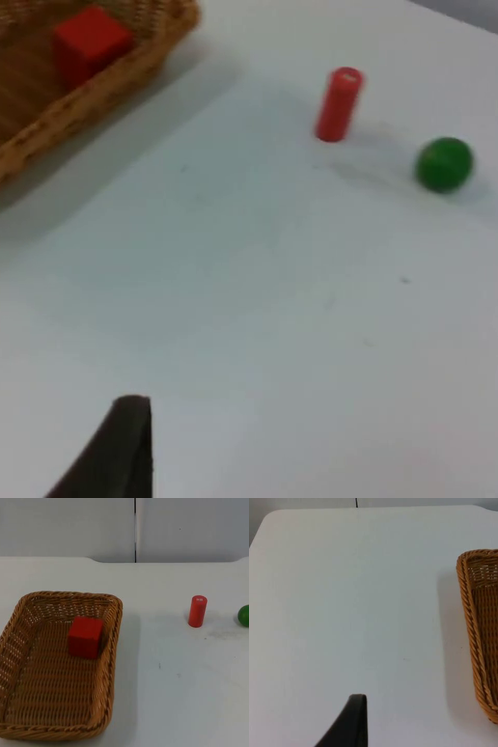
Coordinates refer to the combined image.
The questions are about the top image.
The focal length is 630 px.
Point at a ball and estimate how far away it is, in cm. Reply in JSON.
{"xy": [444, 165], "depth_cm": 49.6}
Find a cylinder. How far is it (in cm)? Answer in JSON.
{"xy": [337, 103], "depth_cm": 52.2}
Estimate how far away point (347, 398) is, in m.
0.411
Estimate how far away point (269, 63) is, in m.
0.622
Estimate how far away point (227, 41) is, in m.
0.643
